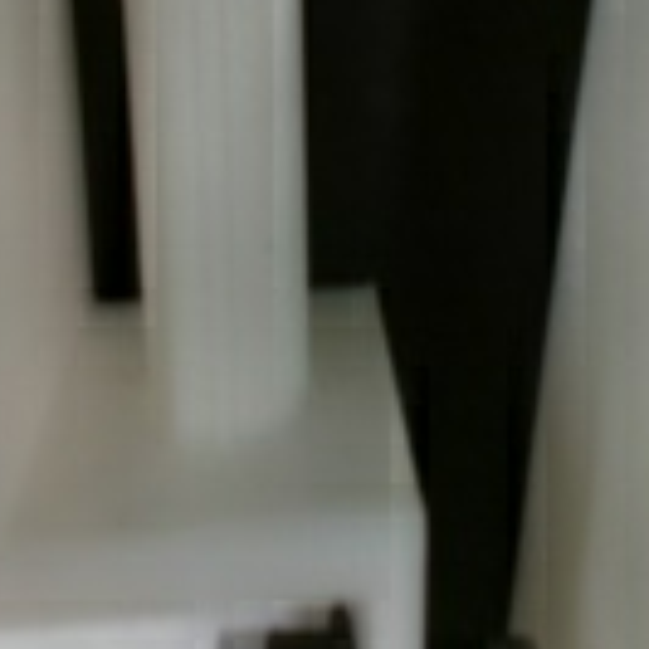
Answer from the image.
Along the viewing direction, how far away is point [568, 153]? Use cm.
=> Roughly 8.4 centimeters
I'd like the distance from the camera to point [314, 2]. Use cm.
=> Roughly 7.9 centimeters
Next, the distance between point [524, 519] and point [80, 31]. Use cm.
=> Roughly 5.8 centimeters
What's the depth to point [461, 70]? Use cm.
=> Roughly 8.2 centimeters
Depth estimate for point [505, 85], please. Use cm.
=> Roughly 8.3 centimeters
What's the distance to point [524, 519] from the camera position? Use cm.
=> Roughly 9.1 centimeters
does point [514, 348] exceed 5 centimeters in distance from the camera
=> Yes
How far into the scene is point [80, 31], counting from the camera? Use cm.
=> Roughly 7.6 centimeters
